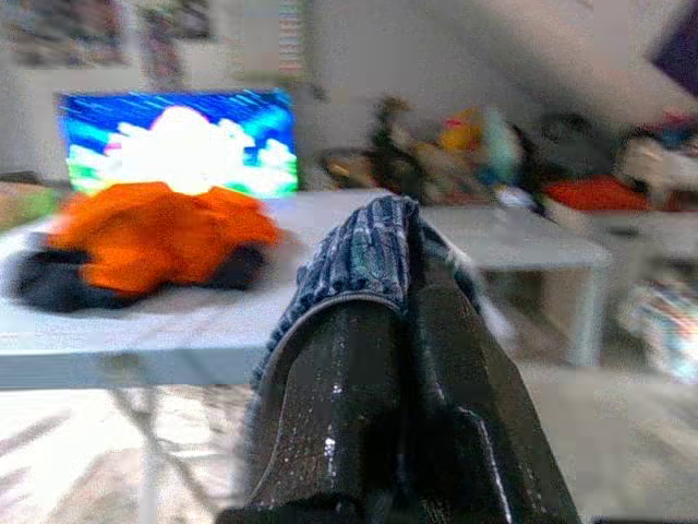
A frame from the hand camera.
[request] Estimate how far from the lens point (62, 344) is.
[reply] 38.4 cm.
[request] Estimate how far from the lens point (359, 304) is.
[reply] 6.8 cm.
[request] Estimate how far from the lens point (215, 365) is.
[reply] 40.0 cm.
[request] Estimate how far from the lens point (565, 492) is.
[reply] 6.0 cm.
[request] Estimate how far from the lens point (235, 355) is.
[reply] 39.9 cm.
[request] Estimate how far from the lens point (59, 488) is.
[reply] 109.7 cm.
